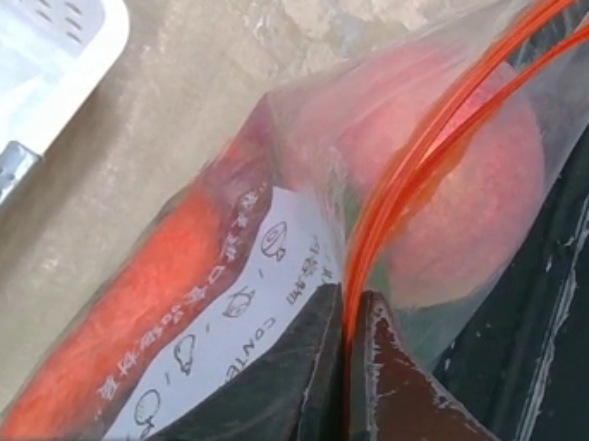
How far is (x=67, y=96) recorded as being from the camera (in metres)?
0.269

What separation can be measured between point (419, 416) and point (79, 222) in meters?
0.287

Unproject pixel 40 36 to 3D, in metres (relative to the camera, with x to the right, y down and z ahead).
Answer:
(-0.113, -0.083, 0.346)

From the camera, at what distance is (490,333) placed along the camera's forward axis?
386 mm

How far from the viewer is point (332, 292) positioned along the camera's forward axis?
0.451 ft

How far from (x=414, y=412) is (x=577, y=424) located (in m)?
0.346

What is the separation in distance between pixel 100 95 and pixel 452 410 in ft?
0.991

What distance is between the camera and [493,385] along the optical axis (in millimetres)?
384

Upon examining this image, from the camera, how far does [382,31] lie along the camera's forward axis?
0.392 m

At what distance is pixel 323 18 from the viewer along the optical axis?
38.6 cm

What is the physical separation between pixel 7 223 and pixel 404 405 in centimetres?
29.0

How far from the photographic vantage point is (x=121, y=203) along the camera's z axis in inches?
13.91

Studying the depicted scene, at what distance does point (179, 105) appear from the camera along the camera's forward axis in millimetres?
364

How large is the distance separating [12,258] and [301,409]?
281 millimetres

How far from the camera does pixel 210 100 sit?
36.8 cm

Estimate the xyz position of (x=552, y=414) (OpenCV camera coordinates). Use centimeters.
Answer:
(13.7, 10.3, 38.5)

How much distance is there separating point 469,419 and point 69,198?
29.5 centimetres

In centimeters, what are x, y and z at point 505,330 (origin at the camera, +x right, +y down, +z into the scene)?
(11.3, 5.9, 38.9)
